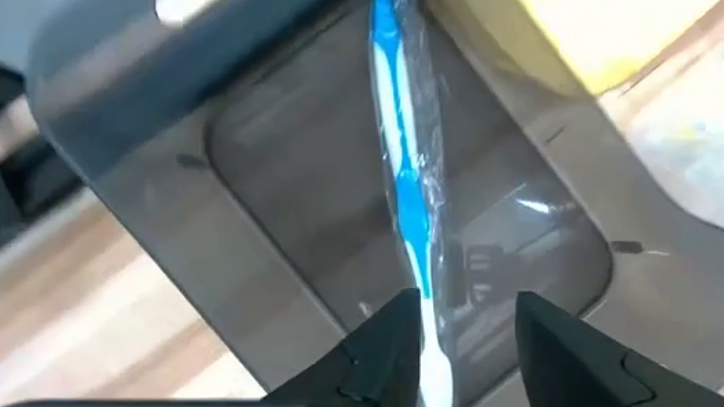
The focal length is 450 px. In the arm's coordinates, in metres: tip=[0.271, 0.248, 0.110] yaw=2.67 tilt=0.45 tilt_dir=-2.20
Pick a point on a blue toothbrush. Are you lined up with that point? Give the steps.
Blue toothbrush: pixel (391, 65)
Going straight down, the gripper lands at: (442, 305)
Gap right in the picture: about -0.021 m
Gap up in the picture: about 0.098 m
Picture right, in the arm's axes = (cos(yaw), sin(yaw)) = (cos(2.67), sin(2.67)) = (-0.891, 0.454)
Picture up, in the arm's axes = (-sin(yaw), cos(yaw)) = (-0.454, -0.891)
Move = gap right * picture right + gap up * picture up = -0.021 * (-0.891, 0.454) + 0.098 * (-0.454, -0.891) = (-0.026, -0.097) m
New position = tip + move = (0.271, 0.248) + (-0.026, -0.097) = (0.245, 0.151) m
Distance to move = sqrt((-0.026)^2 + (-0.097)^2) = 0.100 m
Lined up (within 0.02 m)? 0.100 >= 0.02, so no
